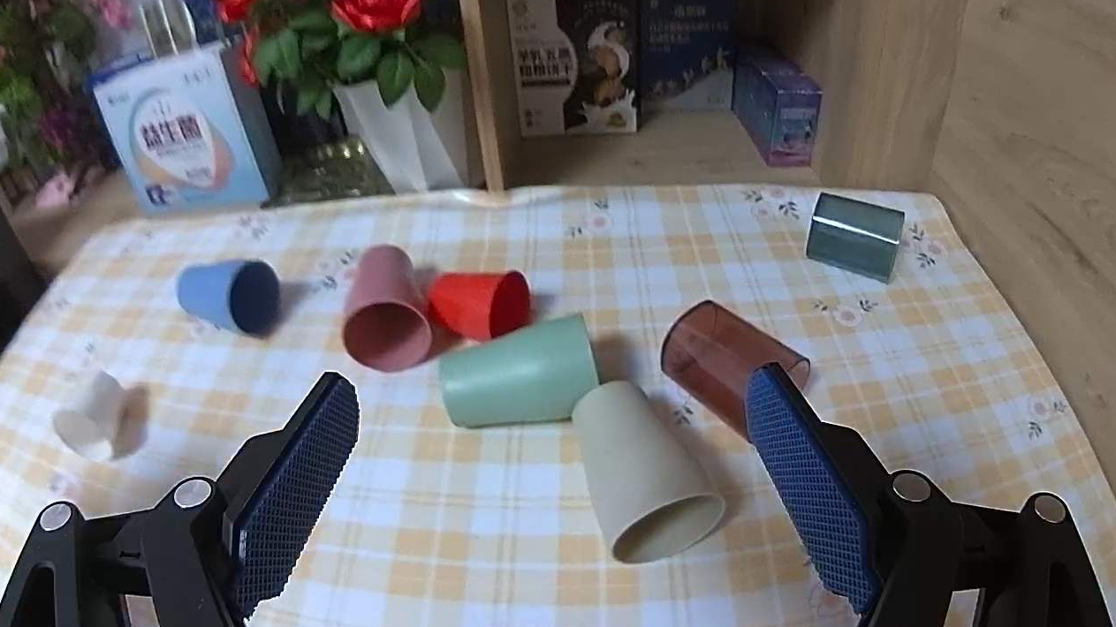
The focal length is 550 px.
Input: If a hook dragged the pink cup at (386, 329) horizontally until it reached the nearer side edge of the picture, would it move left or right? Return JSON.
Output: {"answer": "left"}
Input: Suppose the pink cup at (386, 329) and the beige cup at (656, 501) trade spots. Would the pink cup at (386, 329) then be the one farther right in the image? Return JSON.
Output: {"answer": "yes"}
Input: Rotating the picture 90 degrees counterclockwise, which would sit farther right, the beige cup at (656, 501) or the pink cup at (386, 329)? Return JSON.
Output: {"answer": "the beige cup"}
